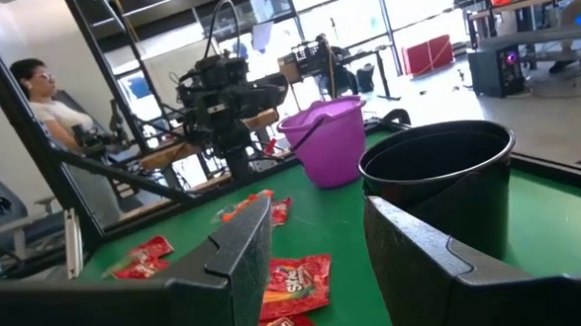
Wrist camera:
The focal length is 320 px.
pixel (175, 243) distance from lens: 22.9 inches
farther one between pixel (239, 239) and pixel (563, 265): Pixel (563, 265)
pixel (175, 243) to pixel (501, 0) dist: 149.7 inches
measured distance pixel (563, 265) to pixel (354, 8): 163.0 inches
